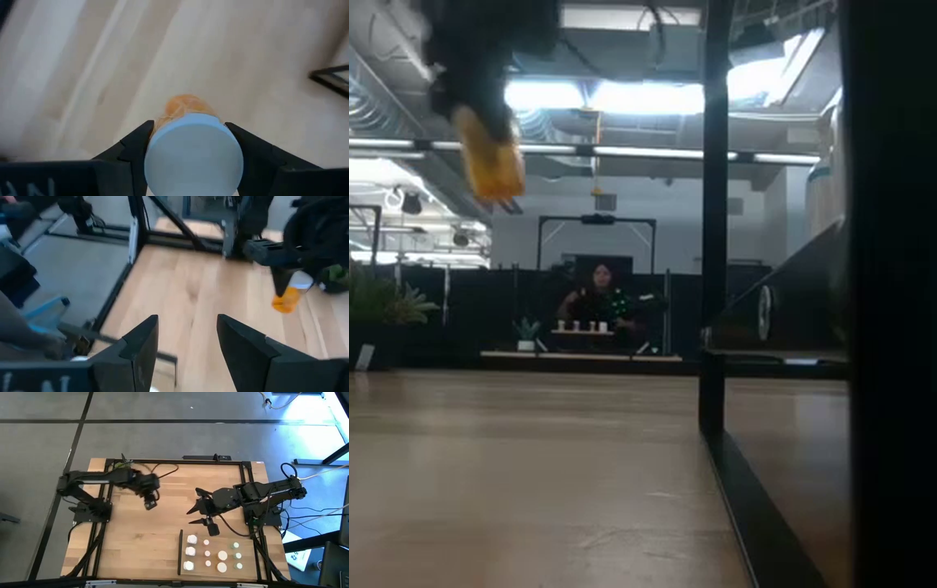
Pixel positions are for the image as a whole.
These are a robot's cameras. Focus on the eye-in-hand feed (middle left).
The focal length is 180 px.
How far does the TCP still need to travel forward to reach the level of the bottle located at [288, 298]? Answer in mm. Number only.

179

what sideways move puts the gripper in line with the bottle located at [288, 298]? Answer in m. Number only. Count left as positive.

-0.181

